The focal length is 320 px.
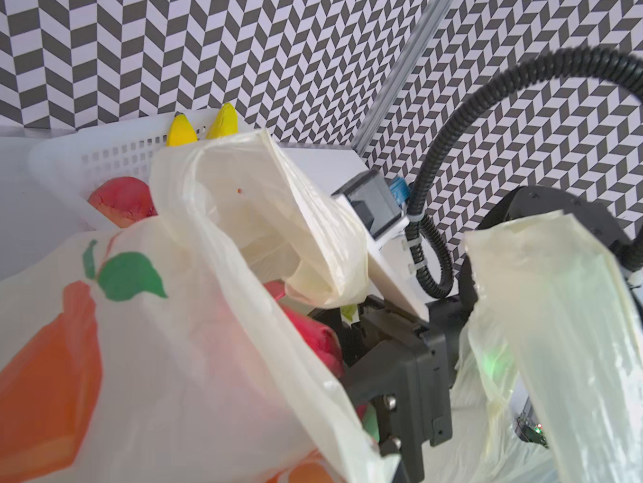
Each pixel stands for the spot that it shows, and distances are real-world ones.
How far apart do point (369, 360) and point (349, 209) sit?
0.072 metres

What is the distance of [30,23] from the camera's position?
16.95 inches

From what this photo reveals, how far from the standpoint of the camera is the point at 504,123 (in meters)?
0.657

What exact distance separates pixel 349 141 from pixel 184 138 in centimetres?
55.9

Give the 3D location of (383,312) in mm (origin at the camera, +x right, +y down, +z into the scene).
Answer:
(39, 41, 186)

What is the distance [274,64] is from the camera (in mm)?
615

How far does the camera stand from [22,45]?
0.440 m

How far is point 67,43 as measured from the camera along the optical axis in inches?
18.01

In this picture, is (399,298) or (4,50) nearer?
(399,298)

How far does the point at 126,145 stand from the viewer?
393 mm

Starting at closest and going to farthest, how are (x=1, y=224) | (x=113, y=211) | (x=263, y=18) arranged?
(x=113, y=211) → (x=1, y=224) → (x=263, y=18)

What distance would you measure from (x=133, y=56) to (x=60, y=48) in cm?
7.3

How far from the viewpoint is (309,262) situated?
0.487 ft

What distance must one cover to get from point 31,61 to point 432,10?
26.95 inches

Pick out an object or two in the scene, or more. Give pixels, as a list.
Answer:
- pink-red dragon fruit (310, 340)

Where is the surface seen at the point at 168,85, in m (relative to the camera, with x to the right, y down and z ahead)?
(-0.220, -0.214, 0.548)

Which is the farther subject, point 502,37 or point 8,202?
point 502,37

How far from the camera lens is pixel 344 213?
0.155 meters
